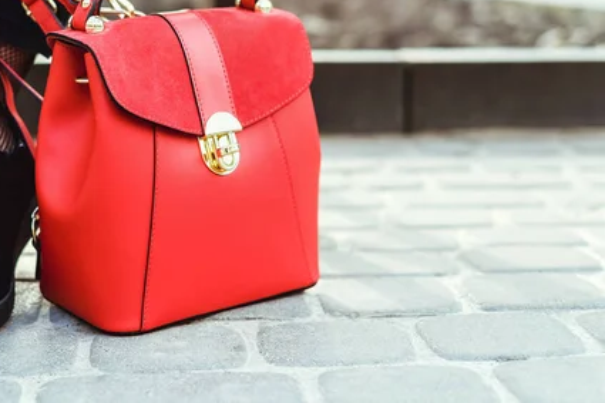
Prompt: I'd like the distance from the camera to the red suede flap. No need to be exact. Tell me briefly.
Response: Estimated at 1159 mm.

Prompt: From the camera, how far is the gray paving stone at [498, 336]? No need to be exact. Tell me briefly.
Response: It's roughly 1189 mm from the lens.

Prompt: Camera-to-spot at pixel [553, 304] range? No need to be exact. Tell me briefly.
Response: Roughly 1262 mm from the viewpoint.

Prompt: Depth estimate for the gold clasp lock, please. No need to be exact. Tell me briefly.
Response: The camera is 1170 mm from the gold clasp lock.

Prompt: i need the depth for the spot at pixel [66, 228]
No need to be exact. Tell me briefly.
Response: Around 1177 mm.

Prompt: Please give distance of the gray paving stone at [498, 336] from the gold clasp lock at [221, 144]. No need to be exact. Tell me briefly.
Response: ~279 mm

